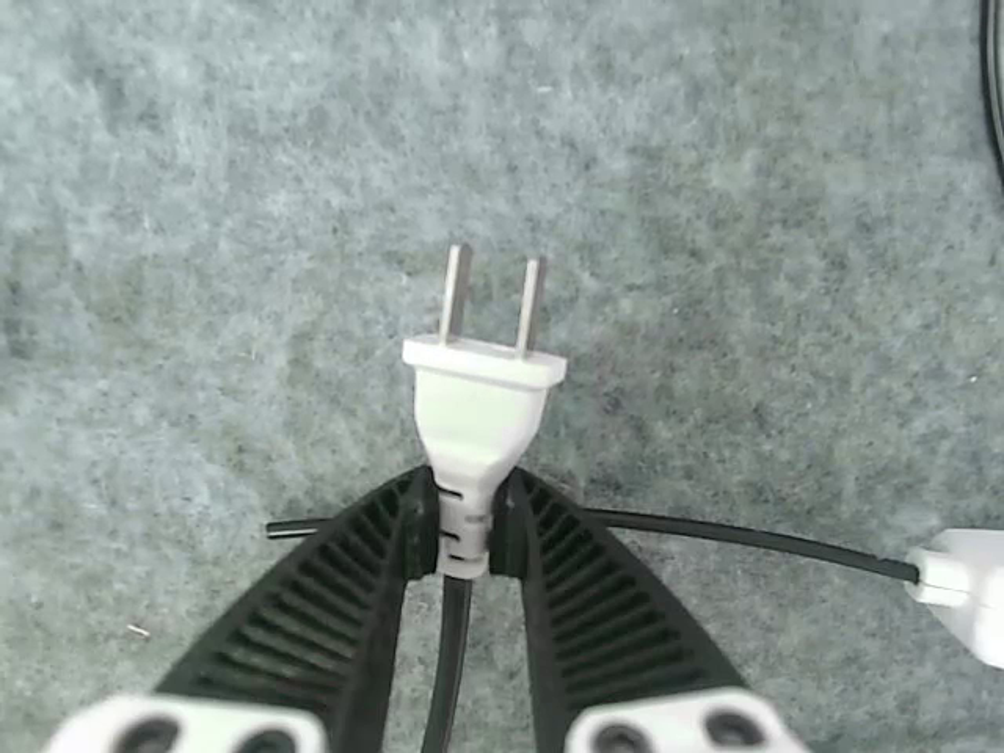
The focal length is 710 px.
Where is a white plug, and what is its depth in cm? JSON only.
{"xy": [479, 391], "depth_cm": 11.1}
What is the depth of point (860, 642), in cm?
15.0
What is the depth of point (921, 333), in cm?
14.3
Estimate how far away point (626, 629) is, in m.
0.092
